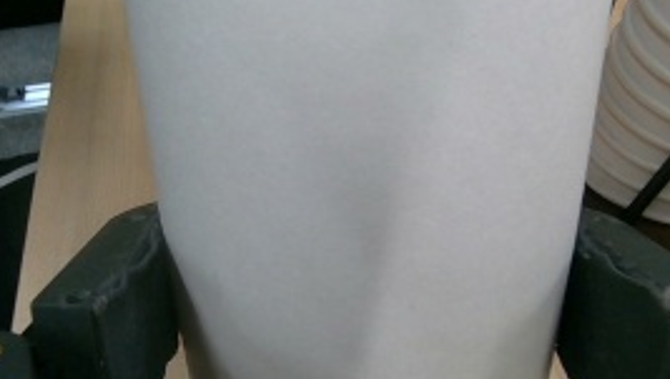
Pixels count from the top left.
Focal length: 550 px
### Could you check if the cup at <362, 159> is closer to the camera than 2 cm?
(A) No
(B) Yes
A

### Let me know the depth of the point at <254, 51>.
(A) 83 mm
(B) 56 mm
B

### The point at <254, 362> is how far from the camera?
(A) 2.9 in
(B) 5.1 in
A

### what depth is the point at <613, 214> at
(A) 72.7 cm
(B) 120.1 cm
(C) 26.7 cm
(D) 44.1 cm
C

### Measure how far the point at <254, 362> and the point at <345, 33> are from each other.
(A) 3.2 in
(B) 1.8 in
B

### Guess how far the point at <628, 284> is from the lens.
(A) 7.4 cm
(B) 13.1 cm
A

